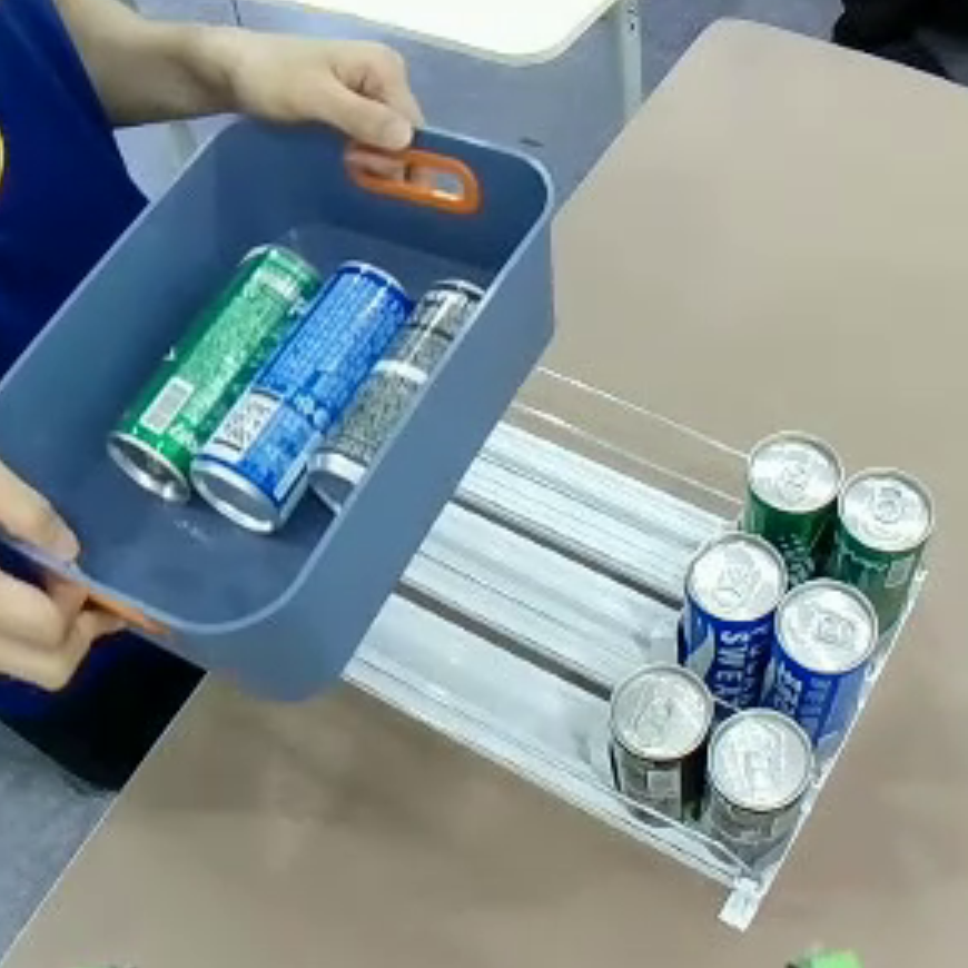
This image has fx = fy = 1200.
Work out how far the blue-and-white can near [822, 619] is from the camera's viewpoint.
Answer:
0.578 m.
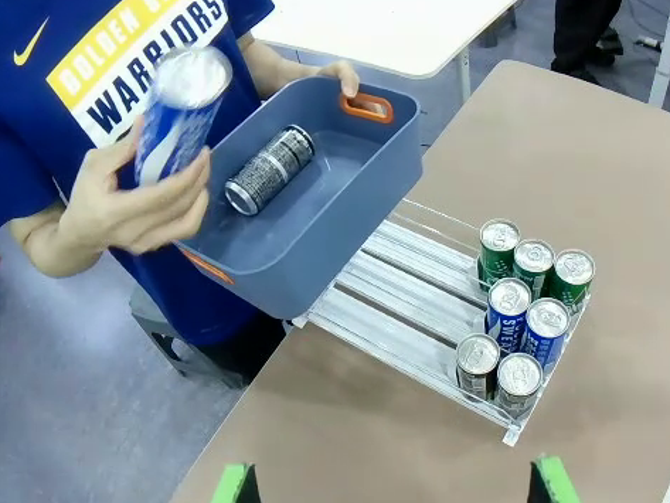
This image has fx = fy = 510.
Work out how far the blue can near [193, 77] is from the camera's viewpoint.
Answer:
0.304 m.
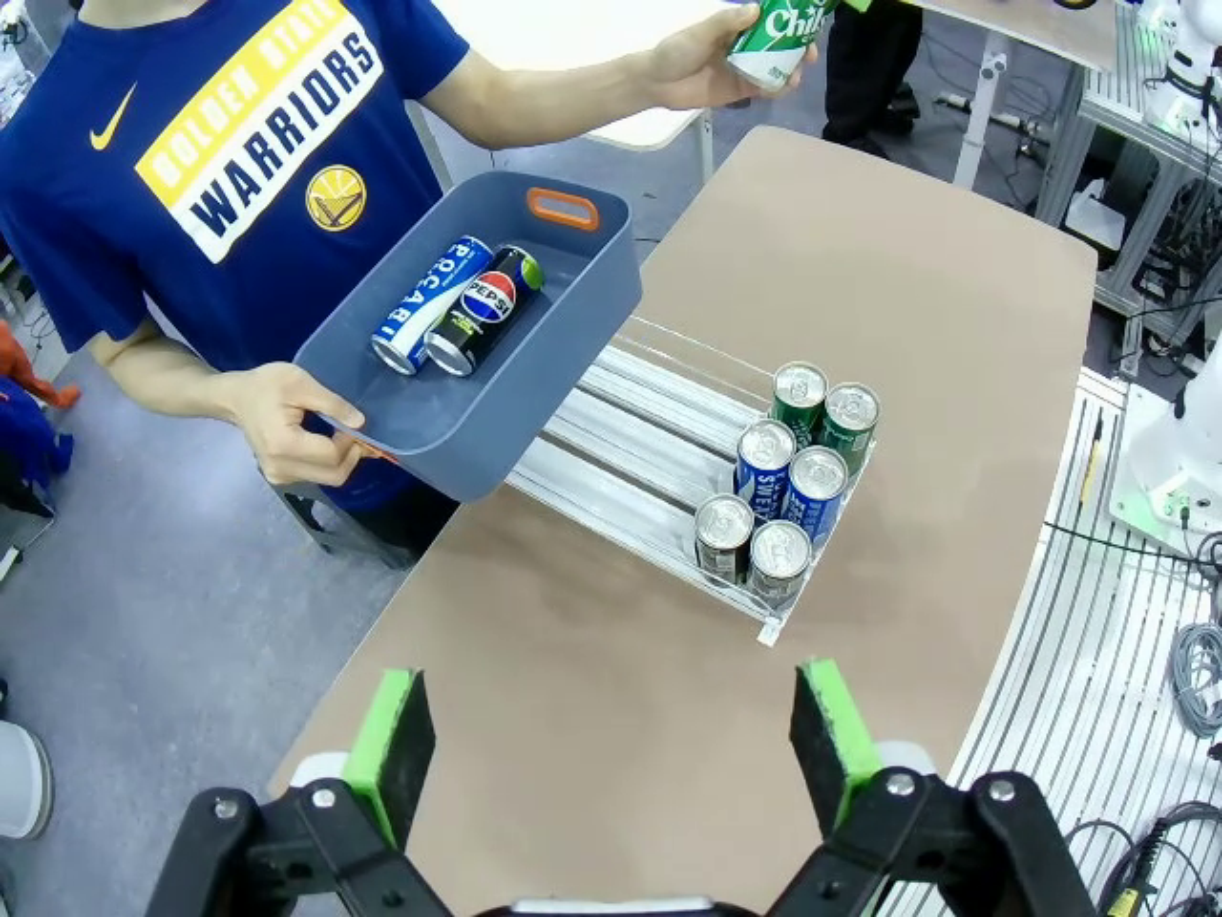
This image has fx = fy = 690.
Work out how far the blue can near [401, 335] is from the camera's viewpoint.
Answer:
0.557 m.
